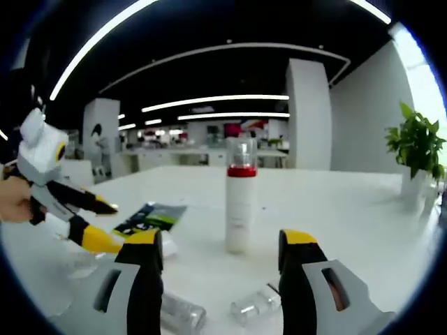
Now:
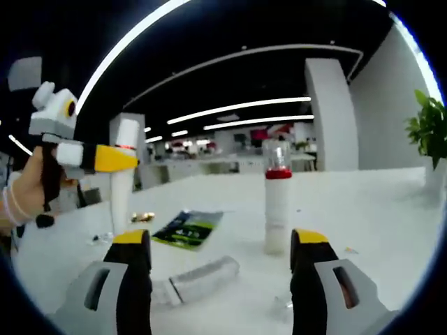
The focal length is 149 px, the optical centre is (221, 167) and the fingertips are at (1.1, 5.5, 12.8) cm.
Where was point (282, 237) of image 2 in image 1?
[242, 237]
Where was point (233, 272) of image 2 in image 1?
[192, 272]
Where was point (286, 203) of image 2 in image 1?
[247, 202]
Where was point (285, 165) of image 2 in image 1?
[249, 163]
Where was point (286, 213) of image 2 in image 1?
[247, 213]
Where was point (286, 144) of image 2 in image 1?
[252, 142]
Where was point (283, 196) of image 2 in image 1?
[244, 195]
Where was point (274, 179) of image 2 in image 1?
[237, 177]
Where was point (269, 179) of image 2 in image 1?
[231, 177]
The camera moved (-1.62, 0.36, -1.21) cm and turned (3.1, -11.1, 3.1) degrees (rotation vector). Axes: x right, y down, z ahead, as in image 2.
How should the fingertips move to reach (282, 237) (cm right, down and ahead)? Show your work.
In image 1: (242, 237)
Lens distortion: too large to triangulate
Estimated depth ≈ 18.3 cm
Right of the camera ≈ 8.7 cm
Down from the camera ≈ 10.1 cm
Offset = (right, down, depth) - fingertips = (8.7, 10.1, 18.3) - (1.1, 5.5, 12.8) = (7.6, 4.6, 5.5) cm
If I closed now, would that point be between the fingertips? no
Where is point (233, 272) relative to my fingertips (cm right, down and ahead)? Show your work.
In image 1: (192, 272)
Lens distortion: too large to triangulate
Estimated depth ≈ 15.7 cm
Right of the camera ≈ 1.6 cm
Down from the camera ≈ 13.7 cm
Offset = (right, down, depth) - fingertips = (1.6, 13.7, 15.7) - (1.1, 5.5, 12.8) = (0.5, 8.2, 2.9) cm
If I closed now, would that point be between the fingertips? no
